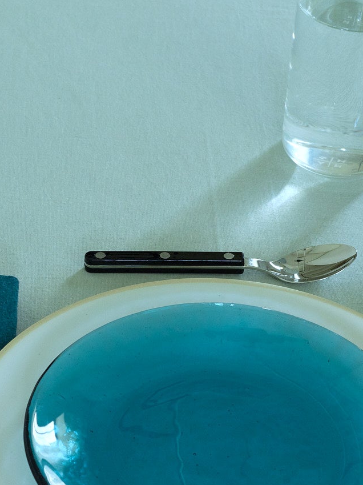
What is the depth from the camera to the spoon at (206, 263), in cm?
73.6
